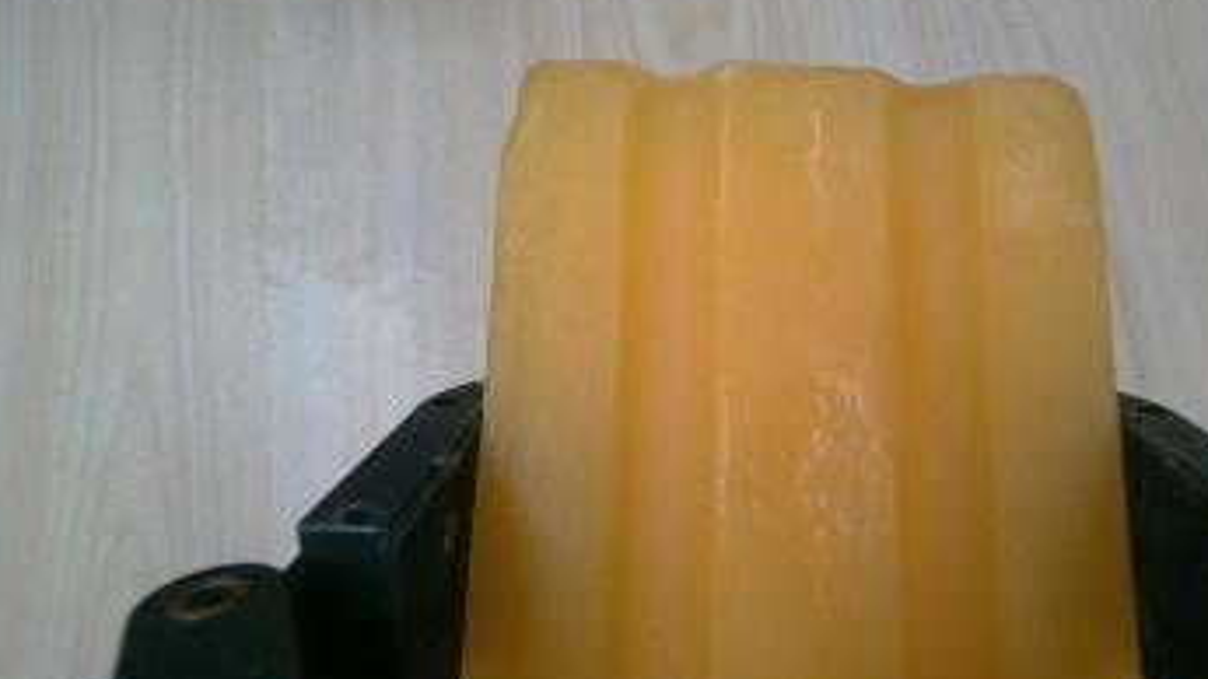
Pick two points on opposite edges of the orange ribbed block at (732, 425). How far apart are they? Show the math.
Actual size ~ 6.6 cm
Edge pixels: (488, 425), (1115, 425)
Size in the image = 1115 - 488 = 627 px
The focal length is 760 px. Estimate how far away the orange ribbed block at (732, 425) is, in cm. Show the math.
Distance from the camera = focal length * actual size / size in the image = 760 * 6.6 / 627 = 8.0 cm
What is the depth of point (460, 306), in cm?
23.3
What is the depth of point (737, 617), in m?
0.074
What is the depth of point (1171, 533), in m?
0.074
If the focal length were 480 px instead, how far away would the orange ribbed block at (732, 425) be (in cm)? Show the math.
Distance from the camera = focal length * actual size / size in the image = 480 * 6.6 / 627 = 5.1 cm
